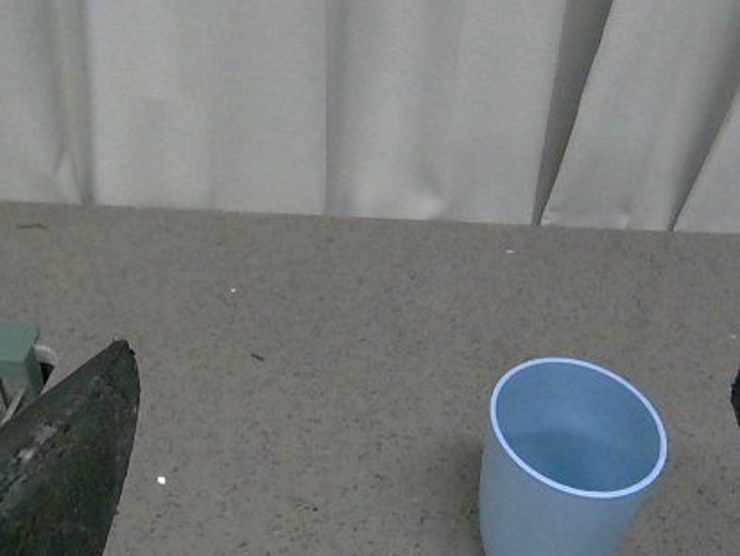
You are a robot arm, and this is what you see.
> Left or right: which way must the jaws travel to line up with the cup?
right
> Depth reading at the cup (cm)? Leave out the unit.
37.0
